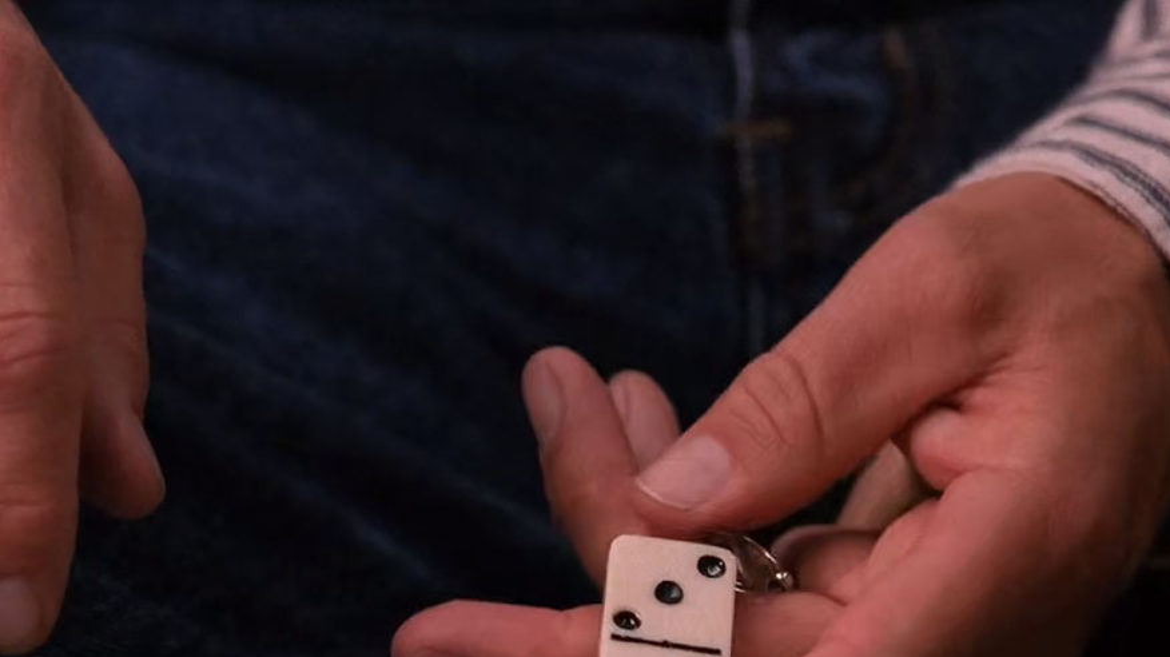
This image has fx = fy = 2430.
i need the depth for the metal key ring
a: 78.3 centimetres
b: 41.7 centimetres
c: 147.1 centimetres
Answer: b
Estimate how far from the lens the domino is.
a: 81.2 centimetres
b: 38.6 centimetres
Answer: b
